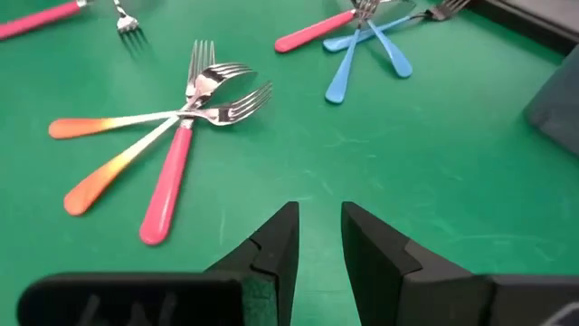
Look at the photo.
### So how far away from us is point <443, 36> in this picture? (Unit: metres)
0.336 m

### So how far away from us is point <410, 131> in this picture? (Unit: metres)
0.266 m

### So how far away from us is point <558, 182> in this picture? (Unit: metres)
0.240 m

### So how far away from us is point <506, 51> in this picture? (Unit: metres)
0.323 m

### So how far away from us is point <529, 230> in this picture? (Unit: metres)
0.219 m

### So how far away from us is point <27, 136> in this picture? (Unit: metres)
0.260 m

